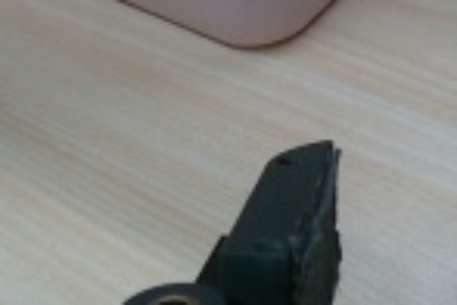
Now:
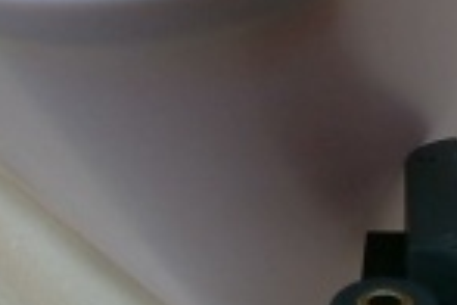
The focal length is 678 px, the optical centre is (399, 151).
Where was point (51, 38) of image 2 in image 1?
out of view
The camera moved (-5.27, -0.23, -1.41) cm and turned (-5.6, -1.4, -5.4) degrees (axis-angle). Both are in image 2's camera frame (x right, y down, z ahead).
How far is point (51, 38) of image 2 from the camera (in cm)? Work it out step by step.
Same point in image 1: out of view, so can't triangulate
Depth by eye ≈ 6.2 cm
